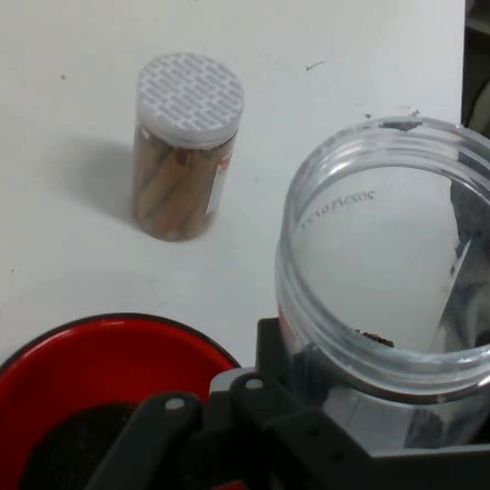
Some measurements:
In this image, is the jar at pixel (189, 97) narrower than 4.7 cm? no
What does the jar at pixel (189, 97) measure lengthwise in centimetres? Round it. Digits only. 13
